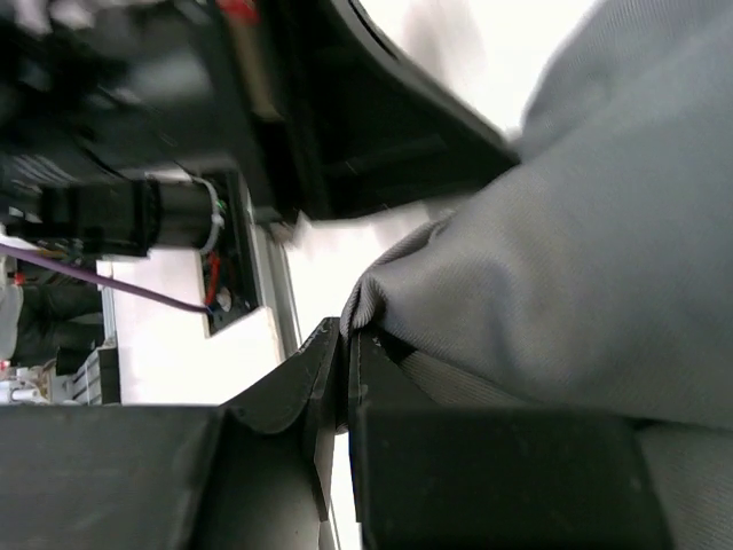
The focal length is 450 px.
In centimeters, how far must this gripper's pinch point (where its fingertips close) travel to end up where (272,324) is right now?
21.0

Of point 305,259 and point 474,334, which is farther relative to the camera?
point 305,259

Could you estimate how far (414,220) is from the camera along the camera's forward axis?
241mm

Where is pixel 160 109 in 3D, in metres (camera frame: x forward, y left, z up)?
(0.160, 0.074, 0.062)

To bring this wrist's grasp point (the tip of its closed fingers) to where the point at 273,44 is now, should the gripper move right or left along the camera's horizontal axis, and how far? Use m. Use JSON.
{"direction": "left", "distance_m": 0.025}

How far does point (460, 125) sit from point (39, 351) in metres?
2.257

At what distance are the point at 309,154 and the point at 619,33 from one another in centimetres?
11.9

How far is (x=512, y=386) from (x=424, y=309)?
0.120 feet

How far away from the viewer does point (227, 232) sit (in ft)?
1.294

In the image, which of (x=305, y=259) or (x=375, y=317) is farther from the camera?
(x=305, y=259)

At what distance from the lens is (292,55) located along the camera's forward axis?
0.501 ft

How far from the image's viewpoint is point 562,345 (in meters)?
0.132

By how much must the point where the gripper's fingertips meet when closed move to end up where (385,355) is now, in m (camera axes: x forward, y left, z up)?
(-0.040, -0.011, -0.001)

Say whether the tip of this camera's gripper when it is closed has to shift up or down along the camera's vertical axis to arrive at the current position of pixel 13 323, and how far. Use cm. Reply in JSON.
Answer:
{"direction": "down", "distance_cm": 16.1}

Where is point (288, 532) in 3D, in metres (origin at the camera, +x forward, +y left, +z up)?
(0.069, 0.012, -0.039)

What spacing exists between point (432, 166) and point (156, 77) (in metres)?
0.109

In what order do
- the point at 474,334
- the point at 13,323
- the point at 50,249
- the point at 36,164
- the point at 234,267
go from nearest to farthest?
the point at 474,334 < the point at 36,164 < the point at 50,249 < the point at 234,267 < the point at 13,323

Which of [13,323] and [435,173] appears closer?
[435,173]

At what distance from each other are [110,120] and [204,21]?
0.058 meters

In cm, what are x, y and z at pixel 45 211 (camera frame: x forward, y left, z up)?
(30.1, 21.8, 4.8)

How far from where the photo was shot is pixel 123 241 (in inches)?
13.17

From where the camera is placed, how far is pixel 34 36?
0.475ft

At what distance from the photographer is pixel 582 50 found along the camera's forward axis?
16.7 centimetres

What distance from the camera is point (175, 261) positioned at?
51.8 centimetres

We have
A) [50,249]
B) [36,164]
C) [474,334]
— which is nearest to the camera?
[474,334]

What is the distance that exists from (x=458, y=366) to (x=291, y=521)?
8.4cm

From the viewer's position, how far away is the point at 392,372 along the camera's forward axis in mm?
98
